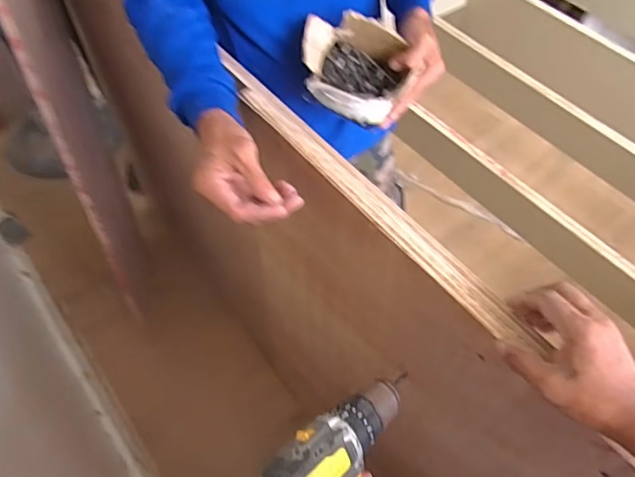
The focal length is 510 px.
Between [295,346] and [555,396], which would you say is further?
[295,346]

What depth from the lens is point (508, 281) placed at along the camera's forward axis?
1.89 meters

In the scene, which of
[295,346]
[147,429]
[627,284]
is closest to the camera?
[295,346]

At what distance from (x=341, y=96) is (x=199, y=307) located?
112.7 centimetres

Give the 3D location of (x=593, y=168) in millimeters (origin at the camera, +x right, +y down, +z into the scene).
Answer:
(970, -245, 1754)

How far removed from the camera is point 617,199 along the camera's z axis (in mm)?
1757

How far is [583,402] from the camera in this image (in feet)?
1.32

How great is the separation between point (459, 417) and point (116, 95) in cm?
119.9

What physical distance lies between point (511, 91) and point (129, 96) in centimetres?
126.7

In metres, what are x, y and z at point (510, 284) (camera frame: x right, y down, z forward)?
(0.725, 0.172, 1.888)

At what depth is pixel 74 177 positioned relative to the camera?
42.74 inches

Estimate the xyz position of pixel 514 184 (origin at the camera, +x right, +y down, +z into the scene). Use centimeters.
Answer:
(55.9, -15.3, 143.0)

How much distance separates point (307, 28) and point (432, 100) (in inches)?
57.64

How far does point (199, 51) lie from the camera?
2.204 ft

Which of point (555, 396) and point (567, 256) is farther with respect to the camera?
point (567, 256)

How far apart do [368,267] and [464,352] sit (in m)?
0.16

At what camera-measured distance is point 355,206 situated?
1.896 ft

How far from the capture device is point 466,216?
1915 millimetres

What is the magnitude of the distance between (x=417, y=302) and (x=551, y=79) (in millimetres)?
1889

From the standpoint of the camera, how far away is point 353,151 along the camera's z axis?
0.98m

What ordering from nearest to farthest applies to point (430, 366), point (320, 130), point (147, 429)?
point (430, 366) < point (320, 130) < point (147, 429)

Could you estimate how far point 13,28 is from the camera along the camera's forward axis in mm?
864

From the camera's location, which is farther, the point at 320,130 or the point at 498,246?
the point at 498,246
